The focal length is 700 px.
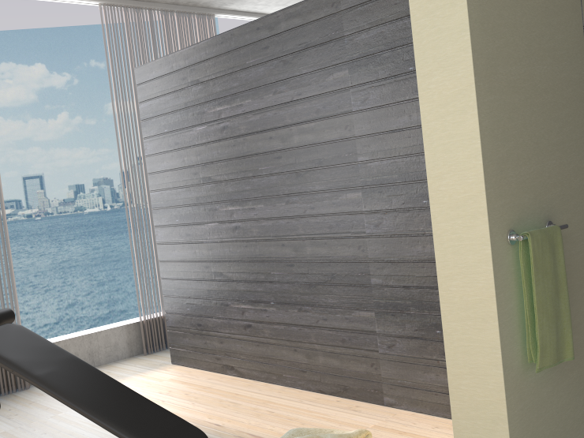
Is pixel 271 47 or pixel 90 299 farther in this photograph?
pixel 90 299

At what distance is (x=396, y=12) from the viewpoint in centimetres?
328

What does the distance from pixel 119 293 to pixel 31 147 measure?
800 cm

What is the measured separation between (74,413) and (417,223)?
232cm

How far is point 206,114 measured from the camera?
441cm

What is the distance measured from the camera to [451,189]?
214 centimetres

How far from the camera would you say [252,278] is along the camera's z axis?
427cm

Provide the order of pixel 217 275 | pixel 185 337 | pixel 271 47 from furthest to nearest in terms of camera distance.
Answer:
pixel 185 337, pixel 217 275, pixel 271 47

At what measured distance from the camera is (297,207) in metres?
3.91

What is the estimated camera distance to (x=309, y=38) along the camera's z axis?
370 centimetres

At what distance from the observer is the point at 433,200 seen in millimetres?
2191

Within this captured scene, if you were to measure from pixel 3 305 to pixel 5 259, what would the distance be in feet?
1.04

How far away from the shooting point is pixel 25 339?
3235mm

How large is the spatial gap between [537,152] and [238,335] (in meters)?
2.62

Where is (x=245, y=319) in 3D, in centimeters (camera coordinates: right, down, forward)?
(-29, 63, 437)

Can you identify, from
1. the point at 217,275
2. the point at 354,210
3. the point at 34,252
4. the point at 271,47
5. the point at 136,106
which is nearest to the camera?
the point at 354,210

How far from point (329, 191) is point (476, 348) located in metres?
1.71

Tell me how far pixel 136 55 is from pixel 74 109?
95.0ft

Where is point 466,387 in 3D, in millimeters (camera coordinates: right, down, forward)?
(543, 523, 2180)

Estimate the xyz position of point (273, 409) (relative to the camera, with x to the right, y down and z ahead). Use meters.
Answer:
(-0.10, 1.03, 3.76)

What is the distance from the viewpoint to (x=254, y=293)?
4.27 meters

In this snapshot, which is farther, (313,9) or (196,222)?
(196,222)

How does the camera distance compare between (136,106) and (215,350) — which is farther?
(136,106)
